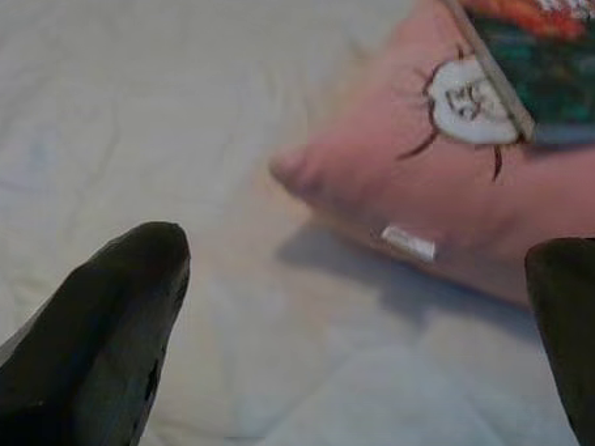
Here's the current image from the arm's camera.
camera to the pillow near (517, 194) distance pls
about 268 mm

Assess if point (58, 237) is at a larger distance from the camera than point (424, 241). Write 1 for yes and 0 for no.
1

Work out how much farther point (17, 101) lies from the camera than point (395, 158) does.
about 208 mm

Compute the depth of point (171, 413) in camera coordinates.
about 280 mm

How far back from the lens is point (202, 421)?
about 279 mm

How far do you reckon point (58, 237) is from the pillow near (517, 194)?
about 281 mm

